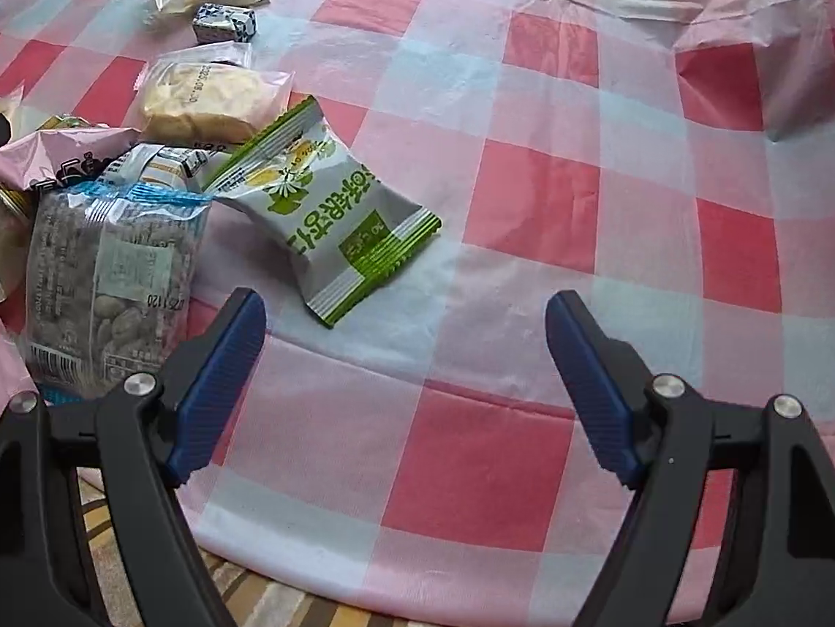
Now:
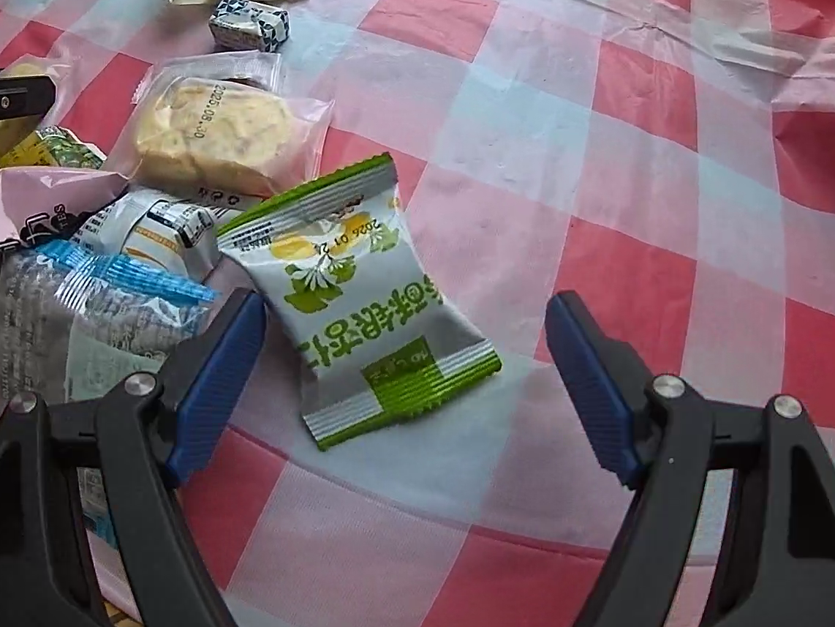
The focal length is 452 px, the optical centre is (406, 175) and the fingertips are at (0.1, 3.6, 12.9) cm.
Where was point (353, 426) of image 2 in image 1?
[345, 301]
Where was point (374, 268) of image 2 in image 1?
[325, 168]
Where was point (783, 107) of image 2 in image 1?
[684, 49]
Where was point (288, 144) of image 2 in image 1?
[261, 100]
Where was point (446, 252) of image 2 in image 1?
[385, 169]
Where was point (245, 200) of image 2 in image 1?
[230, 147]
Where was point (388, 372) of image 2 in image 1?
[358, 246]
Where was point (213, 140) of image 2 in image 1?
[204, 102]
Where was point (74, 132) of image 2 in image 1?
[86, 118]
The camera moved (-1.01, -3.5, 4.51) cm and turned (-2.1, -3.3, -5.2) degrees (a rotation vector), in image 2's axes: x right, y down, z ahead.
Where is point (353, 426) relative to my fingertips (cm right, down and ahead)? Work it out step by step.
Match in image 1: (345, 301)
Lens distortion: too large to triangulate
Depth ≈ 11.3 cm
Right of the camera ≈ -1.5 cm
Down from the camera ≈ 7.1 cm
Offset = (right, down, depth) - fingertips = (-1.5, 7.1, 11.3) - (0.1, 3.6, 12.9) = (-1.6, 3.5, -1.6) cm
Between the fingers? no
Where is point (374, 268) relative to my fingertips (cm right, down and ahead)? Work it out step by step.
Match in image 1: (325, 168)
Lens distortion: small
Without the rotation = (325, 168) rotated by (2.1, 3.3, 5.2) degrees = (353, 145)
Parallax in y = 145 - 268 = -123 px
Pixels from centre = 145 - 175 = -30 px
Depth = (focal length · move down - pixels from centre · move ahead) / parallax = (452 · (-3.5) - (-30) · 4.51) / (-123) = (-1582 - (-135.3)) / (-123) = -1446.7 / (-123) = 11.8 cm
Right of the camera = (x - centre x) · depth / focal length = (374 - 406) · 11.8 / 452 = -0.8 cm
Down from the camera = (y - centre y) · depth / focal length = (268 - 175) · 11.8 / 452 = 2.4 cm
Offset = (right, down, depth) - fingertips = (-0.8, 2.4, 11.8) - (0.1, 3.6, 12.9) = (-0.9, -1.2, -1.1) cm
Between the fingers? maybe
